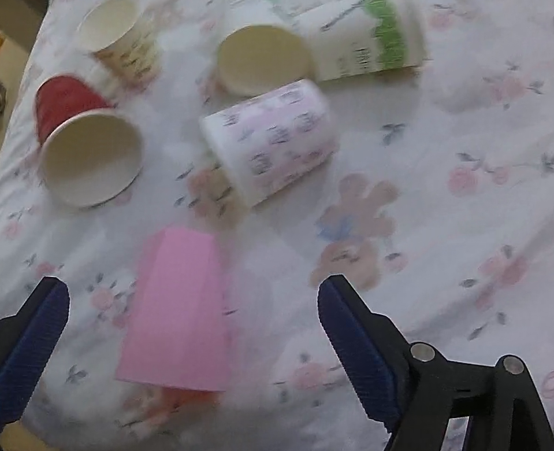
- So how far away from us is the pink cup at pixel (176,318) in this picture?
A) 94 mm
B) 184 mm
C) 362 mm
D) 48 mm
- B) 184 mm
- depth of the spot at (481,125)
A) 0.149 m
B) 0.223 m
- B) 0.223 m
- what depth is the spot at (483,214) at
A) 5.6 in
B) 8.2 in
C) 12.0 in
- B) 8.2 in
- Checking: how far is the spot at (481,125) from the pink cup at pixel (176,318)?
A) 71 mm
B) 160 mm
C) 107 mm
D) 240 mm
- D) 240 mm
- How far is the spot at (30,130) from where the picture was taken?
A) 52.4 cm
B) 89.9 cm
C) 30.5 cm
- C) 30.5 cm
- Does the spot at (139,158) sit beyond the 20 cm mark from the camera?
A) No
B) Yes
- B) Yes
